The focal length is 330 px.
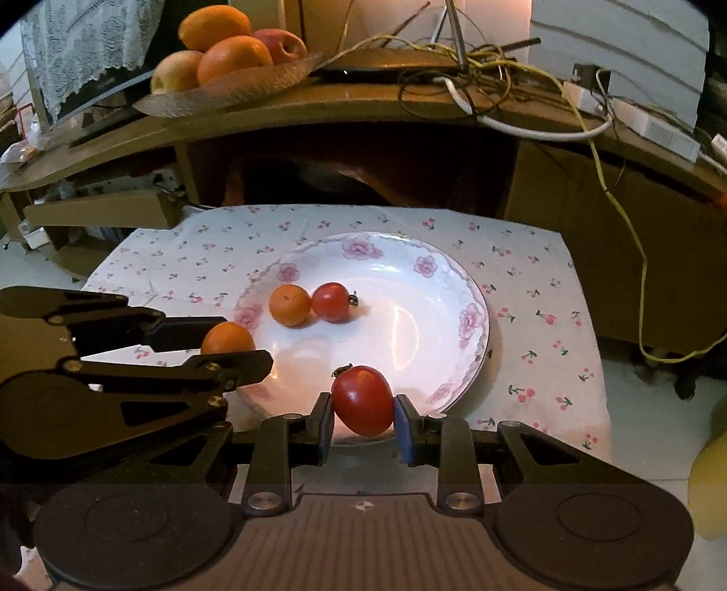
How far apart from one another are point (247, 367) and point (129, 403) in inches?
3.02

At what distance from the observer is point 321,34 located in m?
0.429

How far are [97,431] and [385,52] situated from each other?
0.551 metres

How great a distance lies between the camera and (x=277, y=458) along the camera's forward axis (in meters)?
0.075

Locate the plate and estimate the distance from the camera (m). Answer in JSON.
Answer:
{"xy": [455, 291], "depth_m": 0.243}

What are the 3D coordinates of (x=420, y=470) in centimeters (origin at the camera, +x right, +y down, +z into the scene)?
(3.3, 8.9, 18.5)

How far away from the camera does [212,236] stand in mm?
364

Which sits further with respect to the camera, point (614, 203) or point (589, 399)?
point (614, 203)

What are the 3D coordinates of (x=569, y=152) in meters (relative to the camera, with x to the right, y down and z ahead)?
(0.201, -0.166, 0.257)

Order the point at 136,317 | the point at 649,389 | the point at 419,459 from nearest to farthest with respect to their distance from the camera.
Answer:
the point at 419,459 < the point at 136,317 < the point at 649,389

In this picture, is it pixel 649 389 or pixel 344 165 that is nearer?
pixel 344 165

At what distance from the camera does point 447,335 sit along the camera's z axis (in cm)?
23.2

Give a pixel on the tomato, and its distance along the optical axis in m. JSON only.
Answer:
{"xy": [362, 400], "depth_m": 0.142}

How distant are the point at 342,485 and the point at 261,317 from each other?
140mm

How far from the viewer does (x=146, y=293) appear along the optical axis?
0.309 meters

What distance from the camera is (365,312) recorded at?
260mm

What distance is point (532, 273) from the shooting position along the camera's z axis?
28.2 centimetres

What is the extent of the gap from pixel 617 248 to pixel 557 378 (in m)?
0.214

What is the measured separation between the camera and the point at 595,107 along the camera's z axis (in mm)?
298
